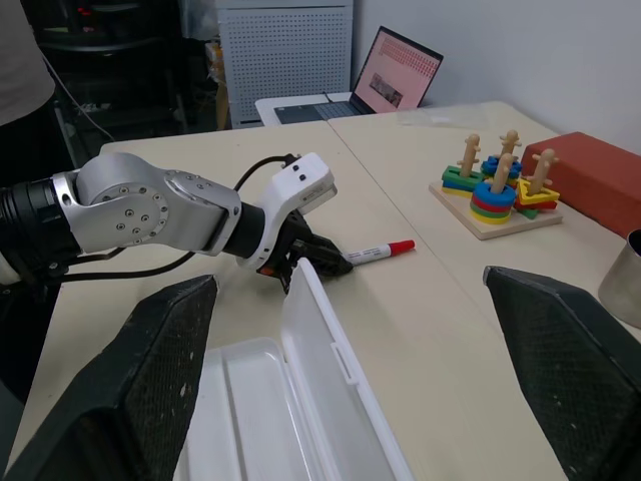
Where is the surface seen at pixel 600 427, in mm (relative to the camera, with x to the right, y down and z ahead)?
(46, 30, 63)

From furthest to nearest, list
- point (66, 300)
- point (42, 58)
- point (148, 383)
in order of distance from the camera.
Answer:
point (42, 58) → point (66, 300) → point (148, 383)

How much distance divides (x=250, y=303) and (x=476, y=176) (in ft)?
1.155

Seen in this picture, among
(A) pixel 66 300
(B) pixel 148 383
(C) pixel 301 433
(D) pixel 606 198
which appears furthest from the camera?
(D) pixel 606 198

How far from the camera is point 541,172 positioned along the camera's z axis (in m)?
0.483

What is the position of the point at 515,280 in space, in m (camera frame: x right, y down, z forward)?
(0.045, 0.009, 0.089)

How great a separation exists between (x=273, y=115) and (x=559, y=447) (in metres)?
1.168

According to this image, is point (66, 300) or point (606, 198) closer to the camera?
point (66, 300)

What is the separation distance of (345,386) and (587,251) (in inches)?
16.00

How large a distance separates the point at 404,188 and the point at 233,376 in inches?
14.28

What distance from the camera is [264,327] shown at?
357mm

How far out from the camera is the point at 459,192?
1.760 ft

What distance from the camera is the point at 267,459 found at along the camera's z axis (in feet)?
0.875

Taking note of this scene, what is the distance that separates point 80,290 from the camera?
0.387 meters

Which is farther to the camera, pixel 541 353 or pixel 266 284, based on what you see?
pixel 266 284

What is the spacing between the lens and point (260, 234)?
0.341 metres

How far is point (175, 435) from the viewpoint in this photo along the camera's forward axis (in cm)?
7.4

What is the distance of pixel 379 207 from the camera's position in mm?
522

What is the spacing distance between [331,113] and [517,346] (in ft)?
3.861

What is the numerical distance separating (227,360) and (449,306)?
0.218m

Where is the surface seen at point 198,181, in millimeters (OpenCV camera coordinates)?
(-92, -46, 310)

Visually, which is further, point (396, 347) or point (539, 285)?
point (396, 347)

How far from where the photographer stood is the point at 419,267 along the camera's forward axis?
17.14 inches
